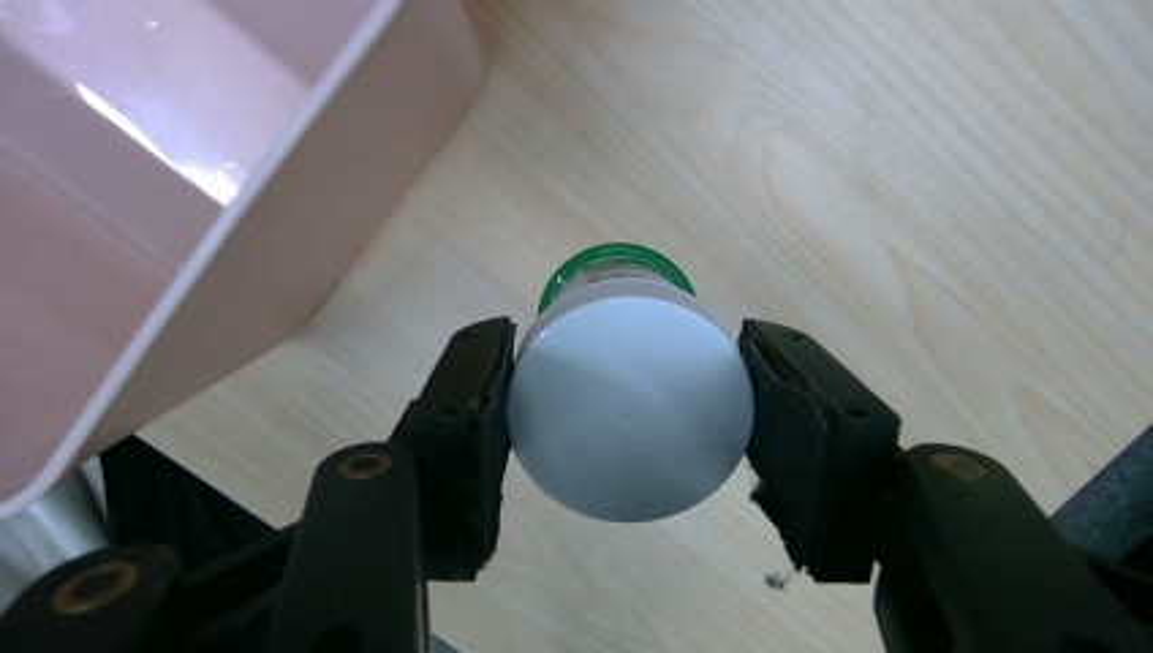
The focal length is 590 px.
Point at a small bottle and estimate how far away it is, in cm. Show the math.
Location: (629, 390)
Opposite edges: (524, 462), (714, 322)
Size in the image = √((714 − 524)² + (462 − 322)²) = 236 px
True size ≈ 3.6 cm
Depth = focal length × true size ÷ size in the image = 590 × 3.6 ÷ 236 = 9.0 cm
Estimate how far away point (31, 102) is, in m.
0.213
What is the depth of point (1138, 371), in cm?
24.7
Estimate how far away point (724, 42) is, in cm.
21.7
